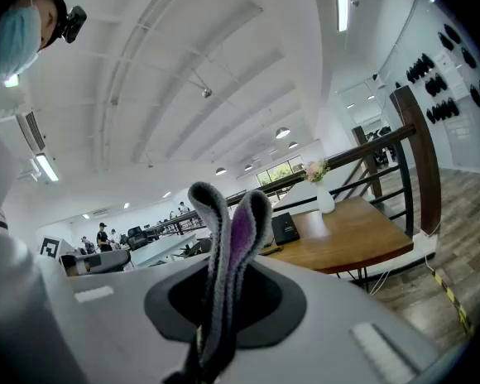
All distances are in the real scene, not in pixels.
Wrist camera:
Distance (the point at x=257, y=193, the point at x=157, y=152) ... 20 ft.
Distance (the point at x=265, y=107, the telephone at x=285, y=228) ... 17 ft.
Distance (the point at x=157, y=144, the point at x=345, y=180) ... 20 ft.
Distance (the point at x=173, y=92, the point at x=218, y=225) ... 13 ft.
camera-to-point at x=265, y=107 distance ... 15 ft.
